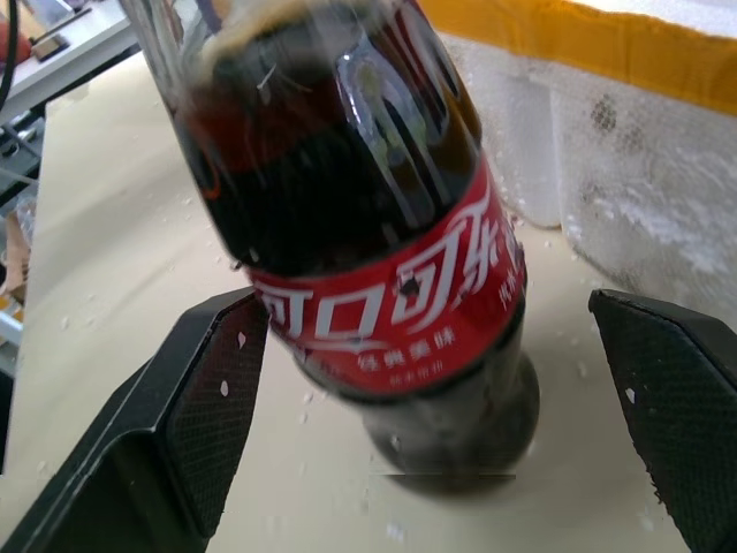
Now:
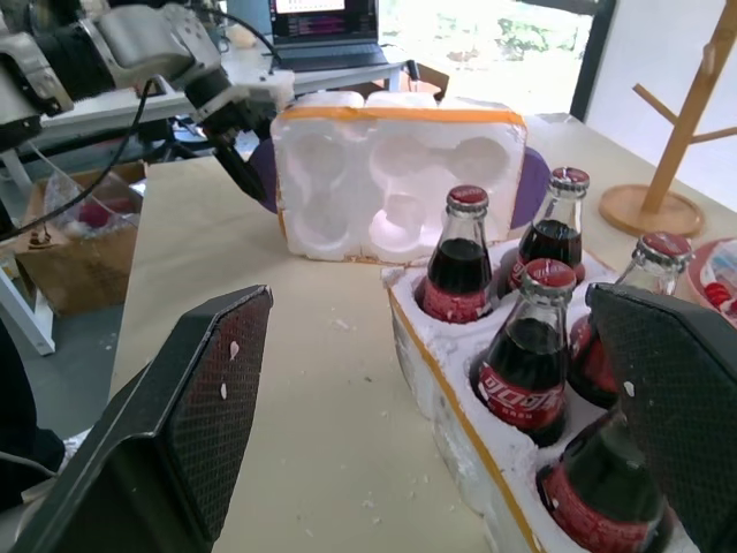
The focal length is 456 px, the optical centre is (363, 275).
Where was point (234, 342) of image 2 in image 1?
on the gripper
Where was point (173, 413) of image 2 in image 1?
on the gripper
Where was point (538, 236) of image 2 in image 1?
out of view
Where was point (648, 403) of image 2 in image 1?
on the gripper
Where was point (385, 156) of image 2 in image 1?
out of view
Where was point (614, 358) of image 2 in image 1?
on the gripper
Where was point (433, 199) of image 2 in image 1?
out of view
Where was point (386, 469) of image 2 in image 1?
hidden
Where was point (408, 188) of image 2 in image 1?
out of view
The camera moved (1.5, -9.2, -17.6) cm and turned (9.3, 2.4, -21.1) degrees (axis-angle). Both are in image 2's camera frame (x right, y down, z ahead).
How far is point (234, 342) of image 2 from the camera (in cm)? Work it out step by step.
Match in image 1: it moves with the camera, so can't triangulate
Depth ≈ 7.8 cm
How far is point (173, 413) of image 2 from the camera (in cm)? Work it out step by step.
Match in image 1: it moves with the camera, so can't triangulate
Depth ≈ 5.8 cm
